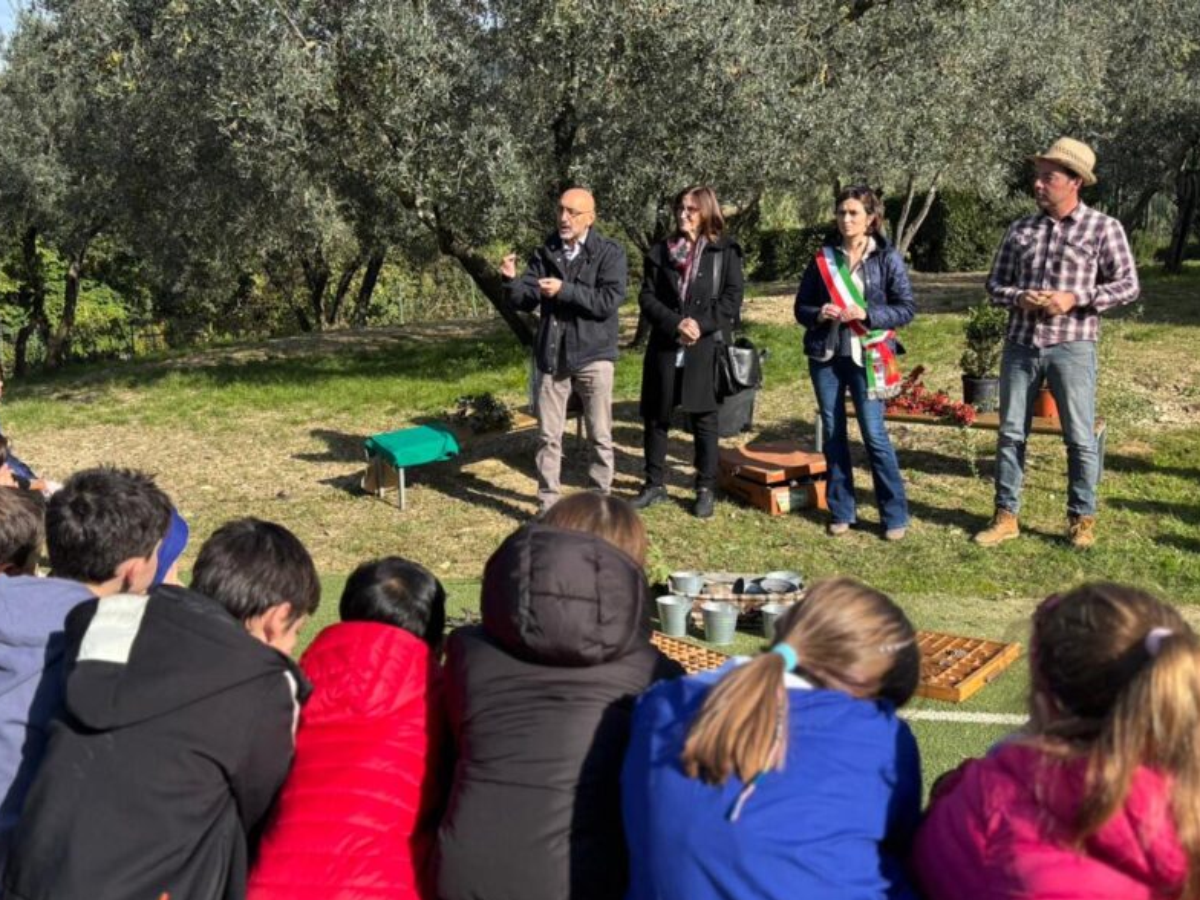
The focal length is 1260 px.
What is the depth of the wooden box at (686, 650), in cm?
459.0
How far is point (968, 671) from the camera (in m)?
4.695
